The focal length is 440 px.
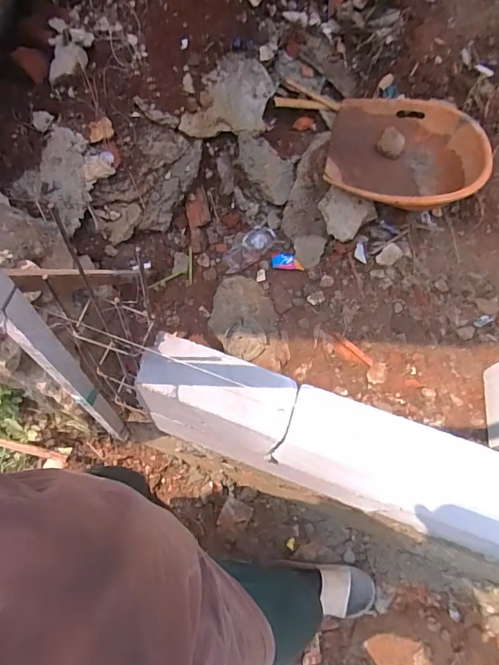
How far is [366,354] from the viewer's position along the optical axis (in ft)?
3.89

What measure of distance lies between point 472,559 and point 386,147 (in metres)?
1.09

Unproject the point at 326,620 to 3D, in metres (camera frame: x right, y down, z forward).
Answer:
(0.181, 0.701, 1.121)

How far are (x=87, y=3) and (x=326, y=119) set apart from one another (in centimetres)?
72.3

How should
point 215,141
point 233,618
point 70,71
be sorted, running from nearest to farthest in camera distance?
point 233,618 → point 70,71 → point 215,141

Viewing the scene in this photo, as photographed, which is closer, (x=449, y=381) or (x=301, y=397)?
(x=301, y=397)

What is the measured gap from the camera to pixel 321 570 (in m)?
1.11

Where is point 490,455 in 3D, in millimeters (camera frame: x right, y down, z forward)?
(363, 185, 702)

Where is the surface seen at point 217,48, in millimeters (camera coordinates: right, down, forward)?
(-90, -746, 1115)

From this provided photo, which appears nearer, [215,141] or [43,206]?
[43,206]

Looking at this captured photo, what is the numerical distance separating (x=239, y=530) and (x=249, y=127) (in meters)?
1.09

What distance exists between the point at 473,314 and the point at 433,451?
676 millimetres

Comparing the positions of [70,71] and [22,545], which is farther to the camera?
[70,71]

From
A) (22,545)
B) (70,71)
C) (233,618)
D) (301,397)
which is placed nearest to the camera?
(22,545)

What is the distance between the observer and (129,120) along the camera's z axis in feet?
3.63

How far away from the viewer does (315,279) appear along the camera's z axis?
1245 millimetres

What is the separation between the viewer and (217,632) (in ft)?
1.52

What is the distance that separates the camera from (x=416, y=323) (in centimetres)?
122.5

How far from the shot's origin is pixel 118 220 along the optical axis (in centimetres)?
118.3

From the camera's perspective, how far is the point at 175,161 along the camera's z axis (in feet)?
3.81

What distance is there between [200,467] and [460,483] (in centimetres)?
70.4

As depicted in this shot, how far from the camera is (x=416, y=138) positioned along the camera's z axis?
4.340 feet

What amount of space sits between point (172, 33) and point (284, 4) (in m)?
0.47
